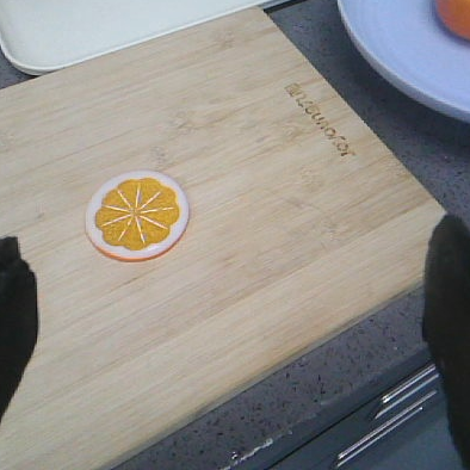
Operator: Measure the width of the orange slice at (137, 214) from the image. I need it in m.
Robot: 0.06 m.
